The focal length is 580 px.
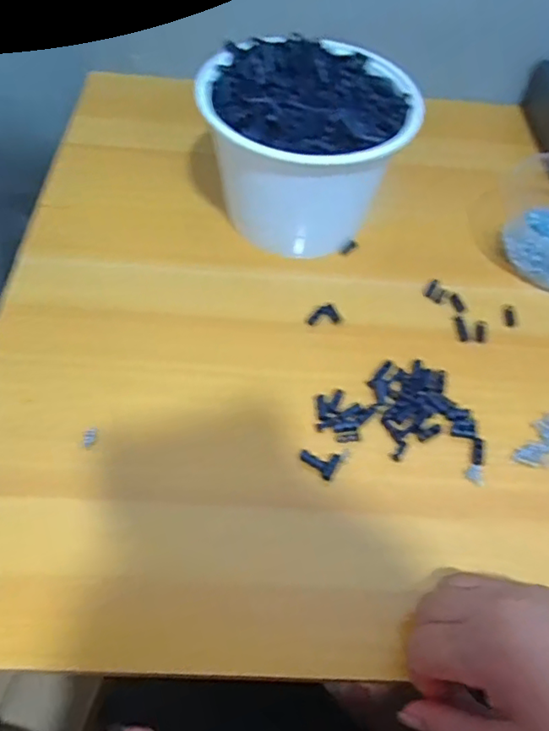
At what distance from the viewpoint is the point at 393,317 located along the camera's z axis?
464 mm

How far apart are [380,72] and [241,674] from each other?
0.448 meters

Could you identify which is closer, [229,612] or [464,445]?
[229,612]

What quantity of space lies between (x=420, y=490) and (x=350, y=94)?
317 millimetres

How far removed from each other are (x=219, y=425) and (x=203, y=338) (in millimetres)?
77

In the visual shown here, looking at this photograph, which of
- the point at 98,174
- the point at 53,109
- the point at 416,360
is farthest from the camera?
the point at 53,109

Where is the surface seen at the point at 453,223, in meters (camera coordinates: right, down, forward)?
(0.166, -0.131, 0.538)

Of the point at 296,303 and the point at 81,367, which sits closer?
the point at 81,367

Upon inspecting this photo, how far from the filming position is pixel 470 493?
384mm

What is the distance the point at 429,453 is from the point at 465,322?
125 mm

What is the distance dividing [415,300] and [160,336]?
0.208 metres

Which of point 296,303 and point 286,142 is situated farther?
point 296,303

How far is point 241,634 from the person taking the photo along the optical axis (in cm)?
32.9

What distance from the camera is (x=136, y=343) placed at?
1.418 feet

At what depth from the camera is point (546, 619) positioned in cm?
28.1

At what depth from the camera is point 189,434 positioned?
0.390 meters

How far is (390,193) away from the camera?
1.827 ft

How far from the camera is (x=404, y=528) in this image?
36.2 centimetres

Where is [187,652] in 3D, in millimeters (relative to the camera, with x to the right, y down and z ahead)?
(-48, 158, 320)

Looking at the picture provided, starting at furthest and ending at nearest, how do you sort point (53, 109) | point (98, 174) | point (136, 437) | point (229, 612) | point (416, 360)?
point (53, 109) > point (98, 174) > point (416, 360) > point (136, 437) > point (229, 612)

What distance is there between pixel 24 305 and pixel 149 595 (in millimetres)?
242

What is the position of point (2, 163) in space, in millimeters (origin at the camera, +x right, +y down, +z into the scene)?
(-338, -251, 723)

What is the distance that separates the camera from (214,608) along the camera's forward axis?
1.098ft
